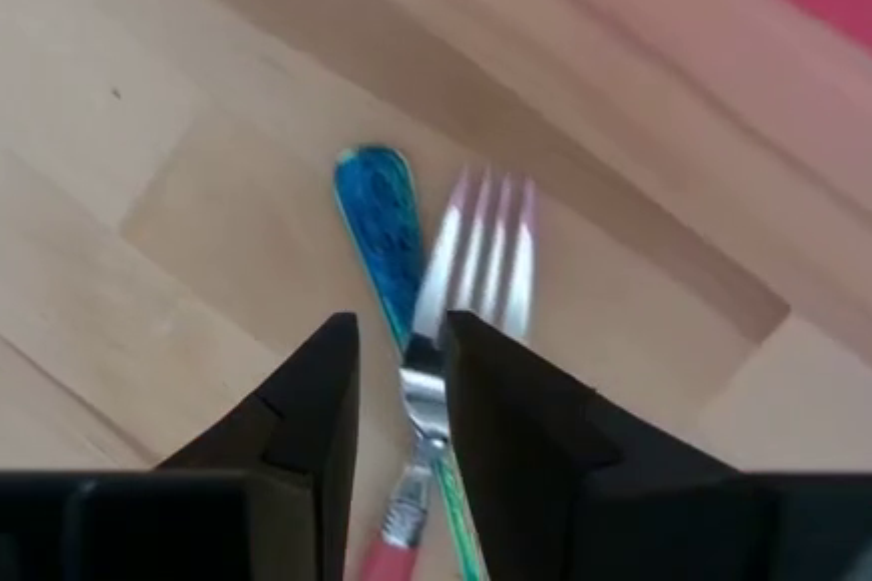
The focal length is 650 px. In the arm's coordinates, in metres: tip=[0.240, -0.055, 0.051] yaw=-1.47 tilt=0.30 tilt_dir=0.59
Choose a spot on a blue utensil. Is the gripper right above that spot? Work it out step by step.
Blue utensil: at (381, 217)
Spot straight below the gripper: (420, 279)
Gap right in the picture ~ -0.010 m
Gap up in the picture ~ 0.015 m
Picture right, in the arm's axes = (cos(yaw), sin(yaw)) = (cos(-1.47), sin(-1.47)) = (0.101, -0.995)
Picture up, in the arm's axes = (-sin(yaw), cos(yaw)) = (0.995, 0.101)
Move = gap right * picture right + gap up * picture up = -0.010 * (0.101, -0.995) + 0.015 * (0.995, 0.101) = (0.014, 0.011) m
Target = tip + move = (0.240, -0.055) + (0.014, 0.011) = (0.254, -0.044) m
Length of the move = sqrt(0.014**2 + 0.011**2) = 0.018 m
Lined up (within 0.02 m)? 0.018 < 0.02, so yes
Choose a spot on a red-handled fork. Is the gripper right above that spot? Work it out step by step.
Red-handled fork: at (482, 263)
Spot straight below the gripper: (420, 279)
Gap right in the picture ~ 0.016 m
Gap up in the picture ~ 0.004 m
Picture right, in the arm's axes = (cos(yaw), sin(yaw)) = (cos(-1.47), sin(-1.47)) = (0.101, -0.995)
Picture up, in the arm's axes = (-sin(yaw), cos(yaw)) = (0.995, 0.101)
Move = gap right * picture right + gap up * picture up = 0.016 * (0.101, -0.995) + 0.004 * (0.995, 0.101) = (0.006, -0.016) m
Target = tip + move = (0.240, -0.055) + (0.006, -0.016) = (0.246, -0.071) m
Length of the move = sqrt(0.006**2 + (-0.016)**2) = 0.017 m
Lined up (within 0.02 m)? 0.017 < 0.02, so yes
